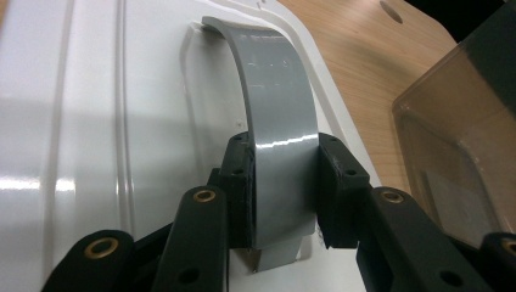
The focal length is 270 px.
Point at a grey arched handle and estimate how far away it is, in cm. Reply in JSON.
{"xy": [280, 107], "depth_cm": 8.4}
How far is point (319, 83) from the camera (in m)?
0.180
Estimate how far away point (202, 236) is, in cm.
5.5
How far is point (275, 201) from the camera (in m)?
0.079
